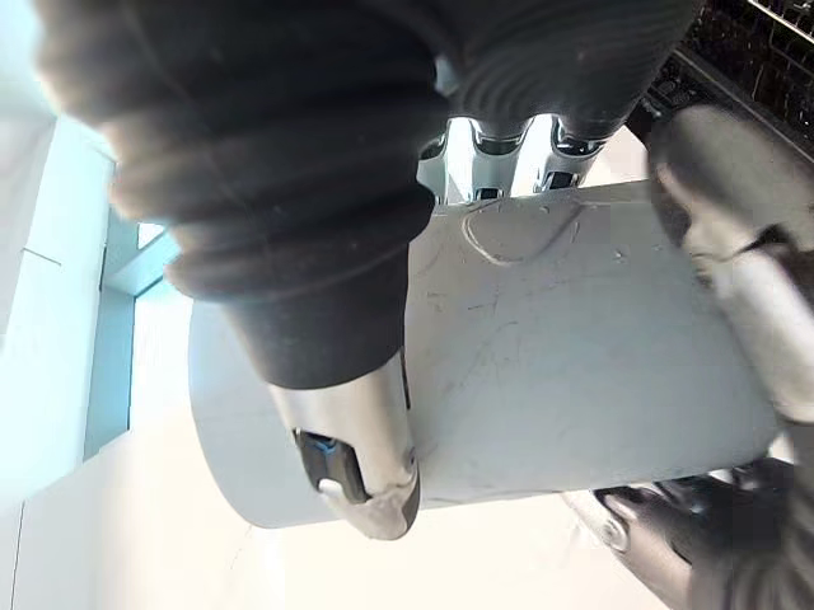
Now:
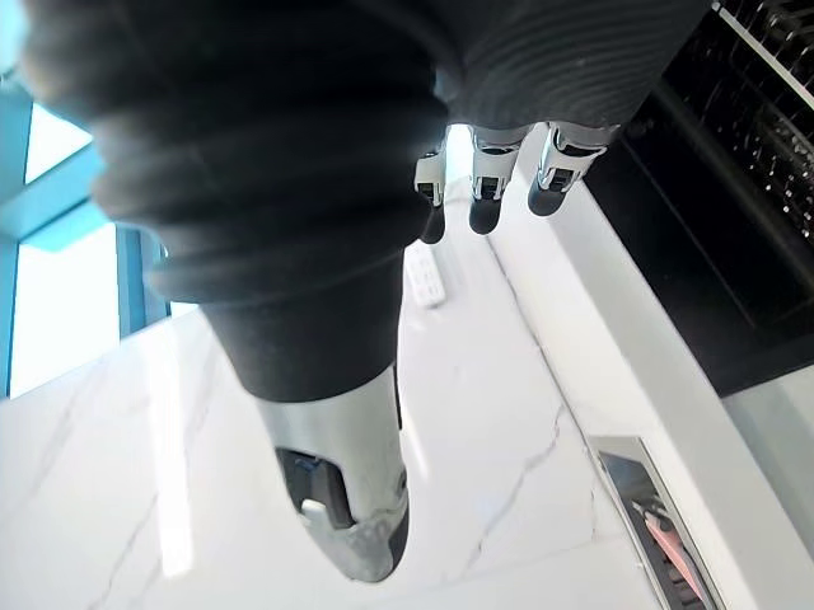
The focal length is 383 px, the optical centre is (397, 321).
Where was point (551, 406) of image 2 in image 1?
hidden
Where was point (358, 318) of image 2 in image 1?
on the gripper
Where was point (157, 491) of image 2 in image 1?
hidden
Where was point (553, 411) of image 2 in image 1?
hidden
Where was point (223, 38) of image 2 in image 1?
on the gripper
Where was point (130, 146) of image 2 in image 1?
on the gripper
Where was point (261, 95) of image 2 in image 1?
on the gripper
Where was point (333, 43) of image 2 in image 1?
on the gripper
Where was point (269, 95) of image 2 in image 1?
on the gripper
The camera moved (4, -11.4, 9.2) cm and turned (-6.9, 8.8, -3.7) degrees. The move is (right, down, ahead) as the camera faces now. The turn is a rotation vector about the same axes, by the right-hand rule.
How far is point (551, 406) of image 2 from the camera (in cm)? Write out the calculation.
Same point in image 1: hidden, so can't triangulate
Estimated depth: about 69.8 cm
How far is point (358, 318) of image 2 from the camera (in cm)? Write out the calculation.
Same point in image 1: it moves with the camera, so can't triangulate
Estimated depth: about 6.0 cm
